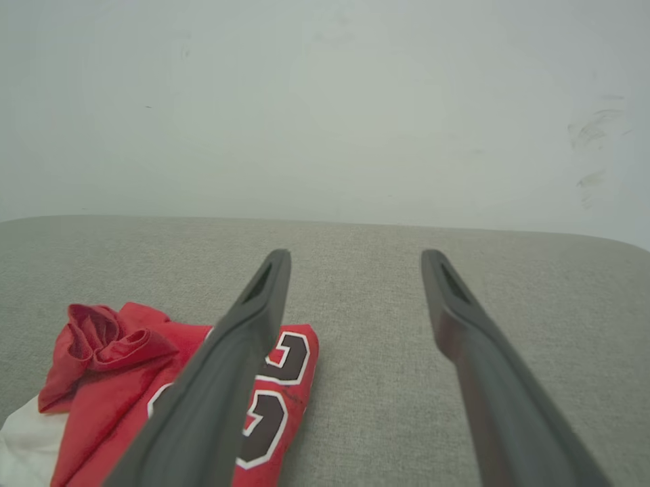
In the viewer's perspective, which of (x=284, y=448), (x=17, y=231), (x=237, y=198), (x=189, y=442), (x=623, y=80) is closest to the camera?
(x=189, y=442)

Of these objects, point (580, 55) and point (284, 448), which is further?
point (580, 55)

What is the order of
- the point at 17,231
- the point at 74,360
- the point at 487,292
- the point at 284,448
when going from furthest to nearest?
the point at 17,231 → the point at 487,292 → the point at 74,360 → the point at 284,448

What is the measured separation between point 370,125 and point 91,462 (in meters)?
0.587

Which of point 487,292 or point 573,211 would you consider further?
point 573,211

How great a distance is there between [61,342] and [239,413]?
233 mm

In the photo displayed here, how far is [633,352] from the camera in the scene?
0.798 ft

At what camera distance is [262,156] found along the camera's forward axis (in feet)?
2.254

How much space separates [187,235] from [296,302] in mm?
242

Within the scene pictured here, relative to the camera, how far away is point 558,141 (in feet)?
1.790

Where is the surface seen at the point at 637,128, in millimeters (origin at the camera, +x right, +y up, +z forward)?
(531, 196, 504)

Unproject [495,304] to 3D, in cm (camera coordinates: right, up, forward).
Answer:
(16.1, -5.8, 30.2)

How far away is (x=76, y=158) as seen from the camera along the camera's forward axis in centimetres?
80.1

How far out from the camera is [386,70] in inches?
22.21

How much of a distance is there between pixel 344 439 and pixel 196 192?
2.198ft

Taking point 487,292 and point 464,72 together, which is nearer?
point 487,292

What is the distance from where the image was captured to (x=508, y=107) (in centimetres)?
54.3

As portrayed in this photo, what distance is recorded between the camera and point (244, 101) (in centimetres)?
64.6

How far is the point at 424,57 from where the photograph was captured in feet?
1.779

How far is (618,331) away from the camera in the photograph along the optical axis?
26.4 centimetres

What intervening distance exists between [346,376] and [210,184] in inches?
23.91

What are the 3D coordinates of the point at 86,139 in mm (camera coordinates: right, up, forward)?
(-533, 233, 770)

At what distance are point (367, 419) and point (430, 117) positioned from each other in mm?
528
